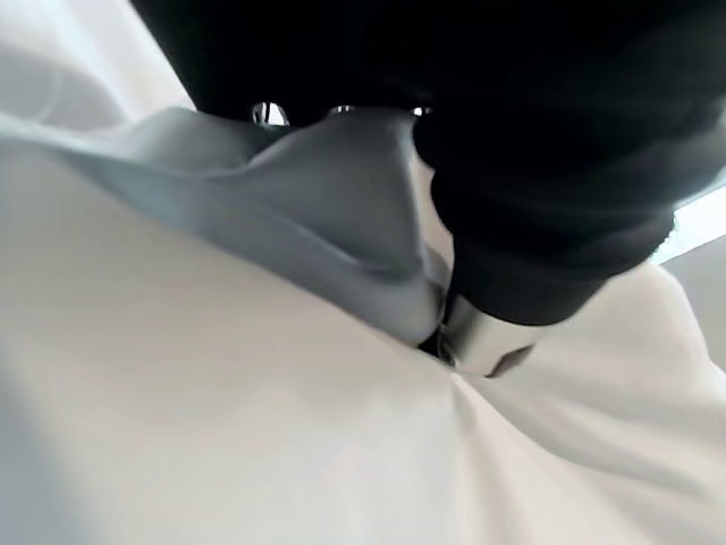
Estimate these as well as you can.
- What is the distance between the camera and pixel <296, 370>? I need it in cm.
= 12.1
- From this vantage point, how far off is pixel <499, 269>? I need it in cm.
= 9.1
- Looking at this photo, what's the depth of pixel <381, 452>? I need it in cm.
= 12.8
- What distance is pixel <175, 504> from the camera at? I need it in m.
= 0.092
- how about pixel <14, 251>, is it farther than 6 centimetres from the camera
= Yes
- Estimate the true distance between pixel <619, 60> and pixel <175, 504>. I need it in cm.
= 12.9
